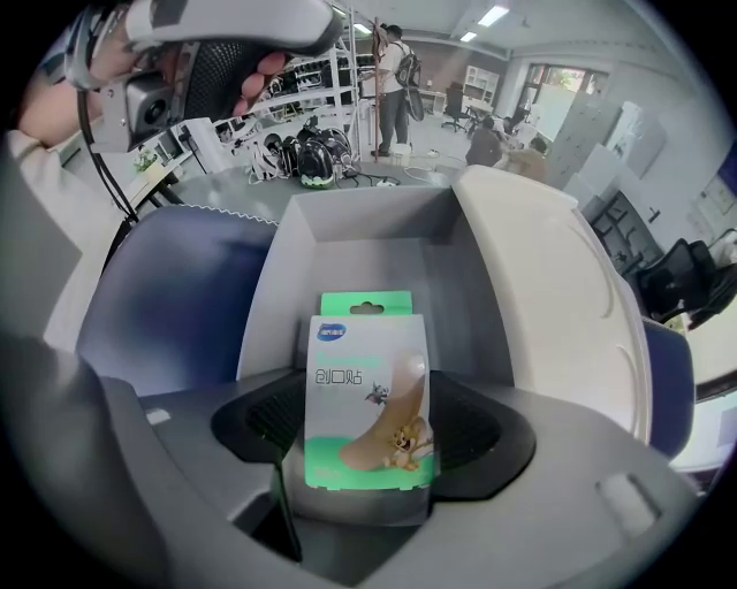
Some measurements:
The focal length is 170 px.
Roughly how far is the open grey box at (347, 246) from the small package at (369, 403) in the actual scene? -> Around 12.8 cm
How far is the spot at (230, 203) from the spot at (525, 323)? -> Around 226.1 cm
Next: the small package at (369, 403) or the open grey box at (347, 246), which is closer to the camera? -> The small package
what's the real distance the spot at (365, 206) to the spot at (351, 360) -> Around 11.5 cm
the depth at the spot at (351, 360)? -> Around 8.9 cm
